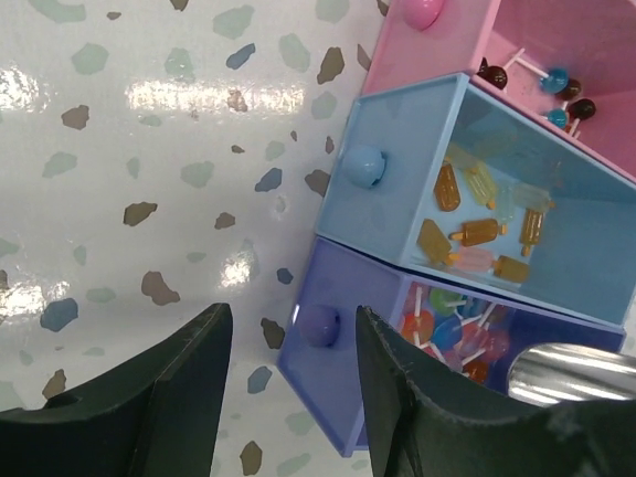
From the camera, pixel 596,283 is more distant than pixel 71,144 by 8 cm.
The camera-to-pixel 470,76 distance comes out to 16 cm.
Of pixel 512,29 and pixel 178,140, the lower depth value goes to pixel 178,140.
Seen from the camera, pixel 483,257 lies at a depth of 27 cm.
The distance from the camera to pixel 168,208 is 19 cm.
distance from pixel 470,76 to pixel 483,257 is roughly 14 cm
